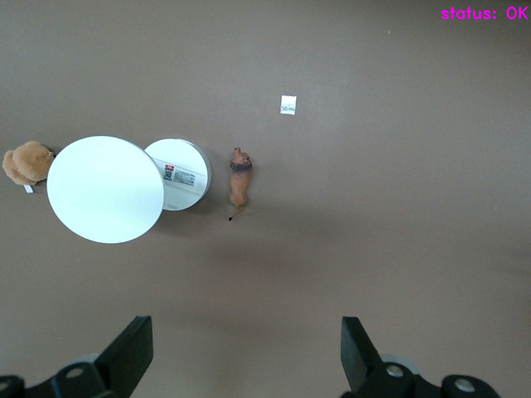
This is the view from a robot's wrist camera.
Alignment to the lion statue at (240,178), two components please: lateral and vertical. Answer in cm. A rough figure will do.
left: 3 centimetres, then up: 7 centimetres
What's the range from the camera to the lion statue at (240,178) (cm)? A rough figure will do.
50 centimetres
